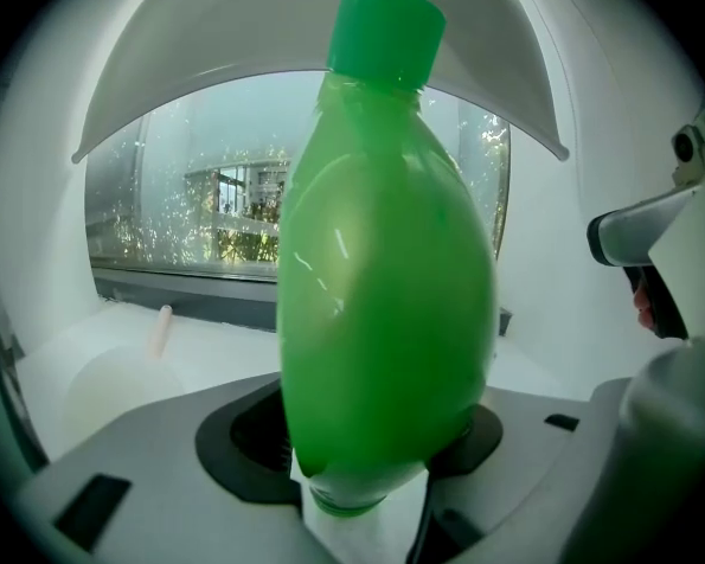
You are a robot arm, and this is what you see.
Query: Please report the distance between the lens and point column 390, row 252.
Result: About 4.3 centimeters.
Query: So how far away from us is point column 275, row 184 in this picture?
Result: Maybe 37.9 centimeters.
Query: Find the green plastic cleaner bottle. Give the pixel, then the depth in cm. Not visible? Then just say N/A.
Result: column 382, row 280, 4.3 centimeters
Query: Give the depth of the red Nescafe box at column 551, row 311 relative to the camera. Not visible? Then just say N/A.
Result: N/A
